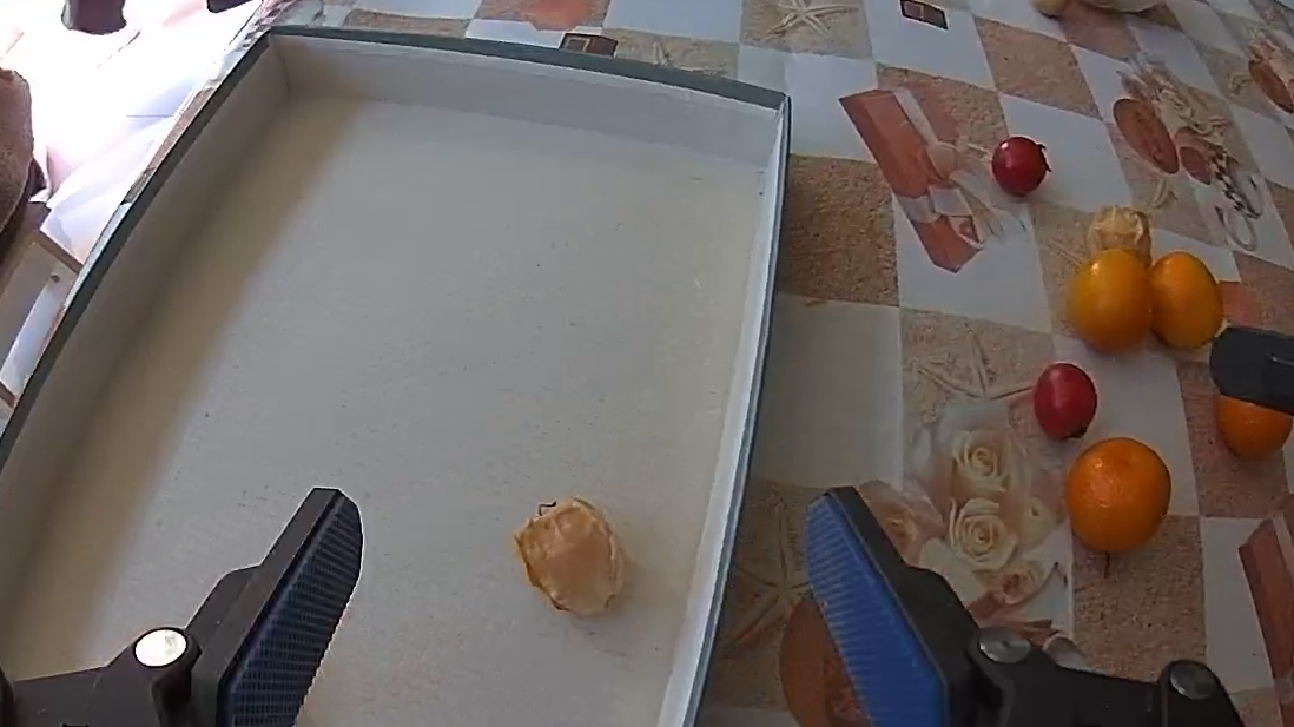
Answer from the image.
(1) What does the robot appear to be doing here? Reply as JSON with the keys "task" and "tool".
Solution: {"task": "moving small fruits between the table and a shallow box", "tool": "two-jaw gripper"}
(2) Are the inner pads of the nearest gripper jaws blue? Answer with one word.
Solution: Yes
(3) For the shallow white tray at pixel (x=771, y=237) and the husked tan fruit at pixel (x=570, y=555), which is farther from the camera?
Solution: The shallow white tray
(4) Could you work out the distance between the shallow white tray at pixel (x=771, y=237) and the husked tan fruit at pixel (x=570, y=555)?
Solution: 10.6 cm
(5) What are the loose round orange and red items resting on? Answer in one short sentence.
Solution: They are resting on a patterned, checkered tablecloth.
